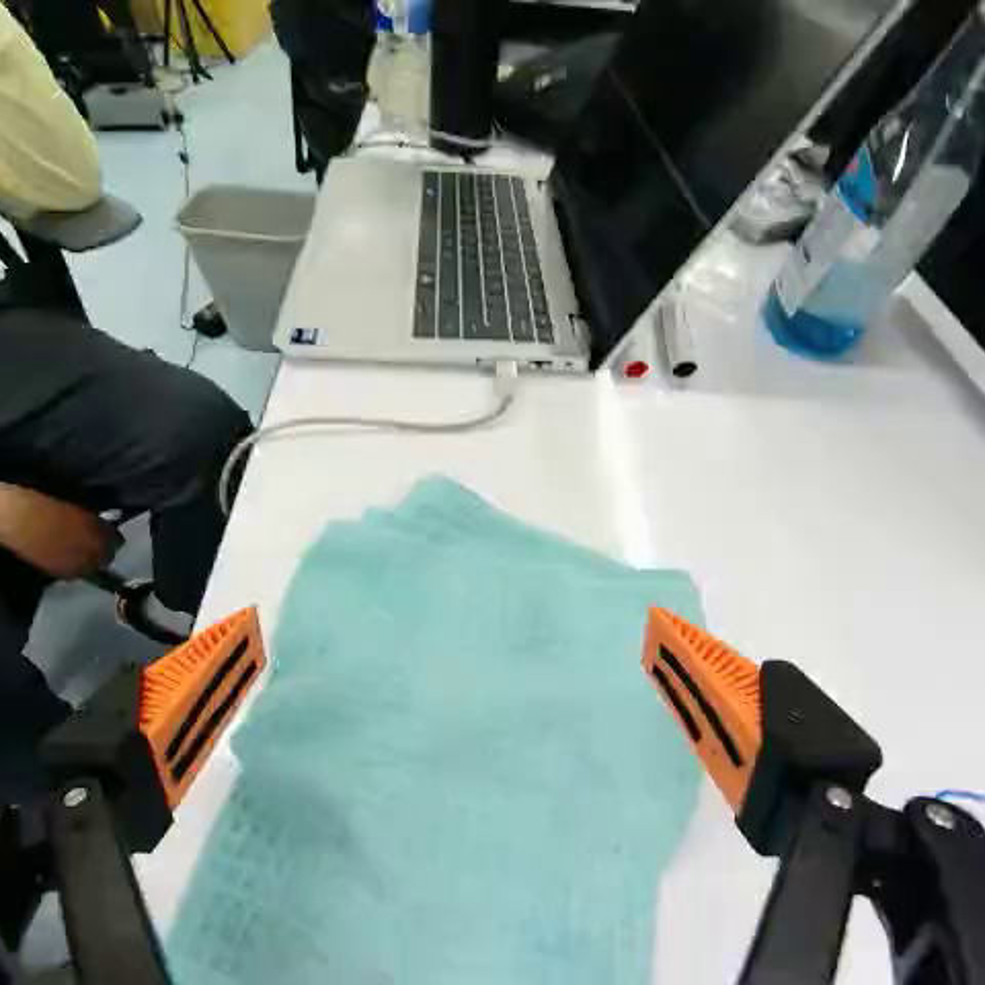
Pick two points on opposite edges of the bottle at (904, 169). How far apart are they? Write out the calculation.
Actual size ≈ 7.3 cm
Endpoints: (862, 140), (959, 206)
Size in the image = sqrt((959 - 862)^2 + (206 - 140)^2) = 117 px
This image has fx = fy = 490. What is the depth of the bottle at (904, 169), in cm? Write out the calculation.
Depth = focal length * actual size / size in the image = 490 * 7.3 / 117 = 30.6 cm
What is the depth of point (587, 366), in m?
0.349
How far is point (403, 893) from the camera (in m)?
0.159
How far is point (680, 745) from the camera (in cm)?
19.3
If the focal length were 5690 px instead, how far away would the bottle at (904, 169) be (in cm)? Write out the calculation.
Depth = focal length * actual size / size in the image = 5690 * 7.3 / 117 = 355.0 cm
